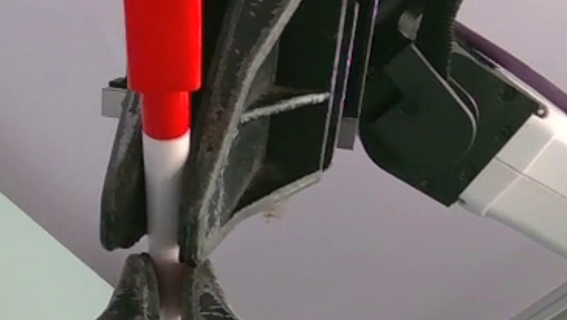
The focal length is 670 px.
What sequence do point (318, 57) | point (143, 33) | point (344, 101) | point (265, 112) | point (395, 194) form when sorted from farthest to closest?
1. point (395, 194)
2. point (344, 101)
3. point (318, 57)
4. point (265, 112)
5. point (143, 33)

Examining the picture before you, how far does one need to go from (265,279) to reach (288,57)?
22.48 inches

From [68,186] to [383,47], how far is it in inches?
19.49

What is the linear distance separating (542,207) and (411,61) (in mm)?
104

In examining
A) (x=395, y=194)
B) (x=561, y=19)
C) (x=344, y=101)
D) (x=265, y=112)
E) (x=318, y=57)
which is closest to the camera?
(x=265, y=112)

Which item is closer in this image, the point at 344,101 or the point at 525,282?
the point at 344,101

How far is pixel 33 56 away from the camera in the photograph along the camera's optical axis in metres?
0.629

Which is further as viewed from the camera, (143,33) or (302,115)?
(302,115)

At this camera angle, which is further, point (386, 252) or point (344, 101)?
point (386, 252)

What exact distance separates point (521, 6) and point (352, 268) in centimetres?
30.2

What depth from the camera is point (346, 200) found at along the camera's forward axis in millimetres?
699

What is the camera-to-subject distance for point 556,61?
2.118 feet

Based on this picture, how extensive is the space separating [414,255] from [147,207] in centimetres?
62.5

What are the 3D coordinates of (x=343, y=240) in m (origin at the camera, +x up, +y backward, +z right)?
(-0.086, -0.716, 0.060)

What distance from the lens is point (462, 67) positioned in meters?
0.278

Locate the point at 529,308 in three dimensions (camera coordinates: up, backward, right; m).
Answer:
(-0.160, -0.748, 0.258)

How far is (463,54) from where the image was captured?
277 mm

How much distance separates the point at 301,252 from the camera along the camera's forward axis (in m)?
0.721

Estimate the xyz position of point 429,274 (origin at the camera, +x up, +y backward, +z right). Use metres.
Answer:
(-0.123, -0.732, 0.152)

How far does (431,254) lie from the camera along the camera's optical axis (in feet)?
2.376

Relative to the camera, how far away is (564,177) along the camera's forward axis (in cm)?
30.8

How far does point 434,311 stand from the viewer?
748 mm

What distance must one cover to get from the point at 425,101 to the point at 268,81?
4.30 inches
